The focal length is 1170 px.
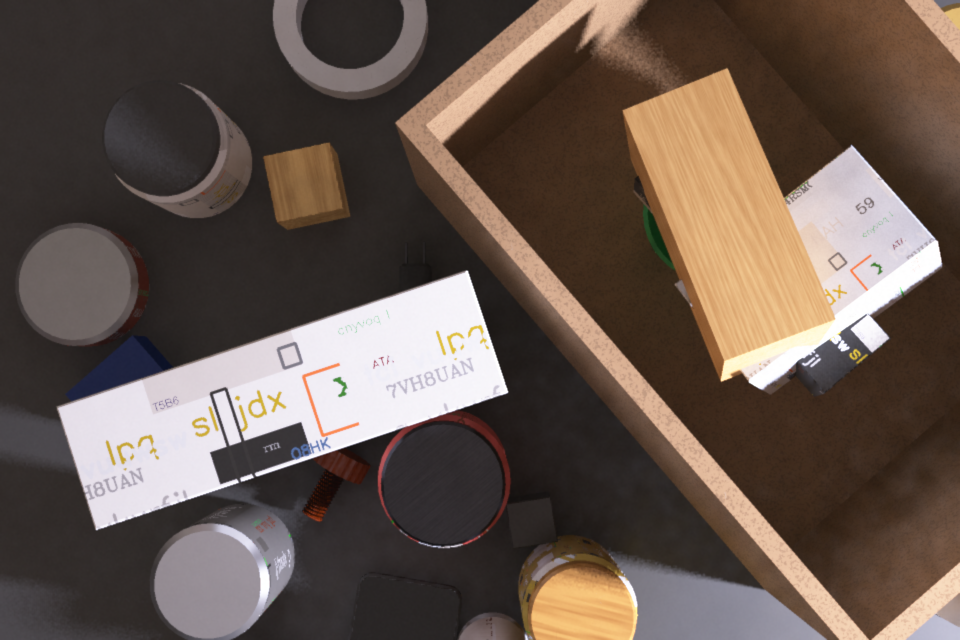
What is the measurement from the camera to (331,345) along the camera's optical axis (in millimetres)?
505

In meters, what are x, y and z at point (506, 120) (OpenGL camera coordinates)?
(0.018, 0.137, -0.804)

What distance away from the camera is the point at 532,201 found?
837 millimetres

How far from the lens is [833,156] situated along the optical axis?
838 mm

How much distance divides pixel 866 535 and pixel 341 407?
0.40 meters

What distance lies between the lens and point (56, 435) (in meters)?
0.83

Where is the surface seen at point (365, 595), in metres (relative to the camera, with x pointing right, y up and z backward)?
(-0.080, -0.193, -0.822)

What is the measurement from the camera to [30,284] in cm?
80.3

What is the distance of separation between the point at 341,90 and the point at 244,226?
0.12 metres

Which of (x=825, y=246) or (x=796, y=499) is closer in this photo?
(x=825, y=246)

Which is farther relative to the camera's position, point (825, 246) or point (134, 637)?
point (134, 637)

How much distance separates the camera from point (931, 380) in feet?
2.73

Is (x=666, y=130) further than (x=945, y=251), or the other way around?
(x=945, y=251)

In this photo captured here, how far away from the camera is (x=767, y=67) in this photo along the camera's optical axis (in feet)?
2.76

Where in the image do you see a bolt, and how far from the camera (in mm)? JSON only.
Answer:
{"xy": [333, 479], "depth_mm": 809}

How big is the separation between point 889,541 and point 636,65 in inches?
14.53

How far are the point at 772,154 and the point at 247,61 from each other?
0.38m

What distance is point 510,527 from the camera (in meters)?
0.80
